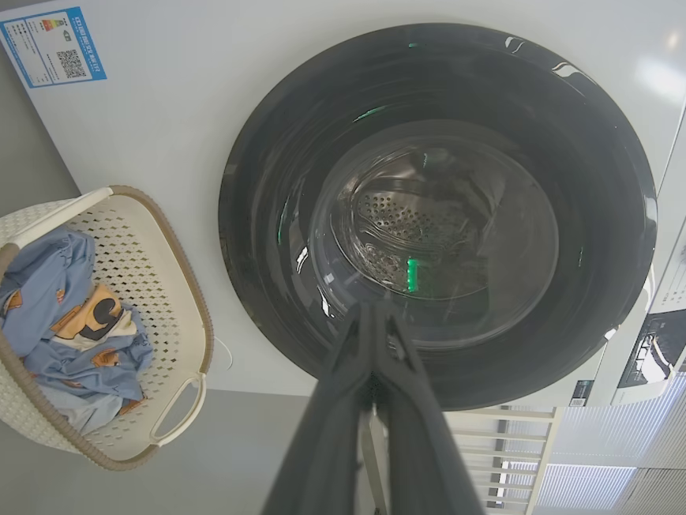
### Order pixel column 225, row 385 and pixel column 666, row 414 by distance to the camera: which is closest?
1. pixel column 666, row 414 2. pixel column 225, row 385
2

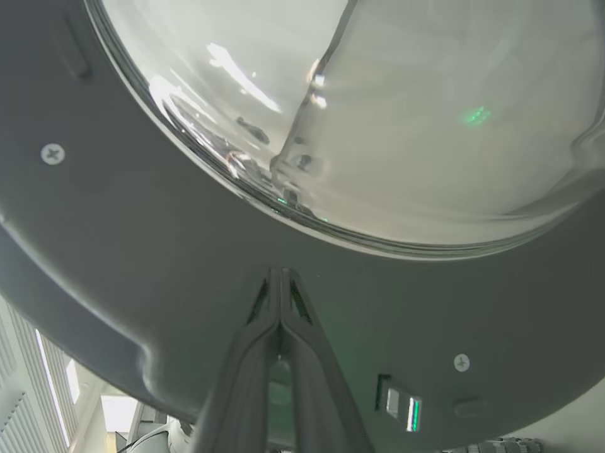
### Order pixel column 396, row 323 and pixel column 125, row 212 by distance to the camera: which is closest?
1. pixel column 125, row 212 2. pixel column 396, row 323
1

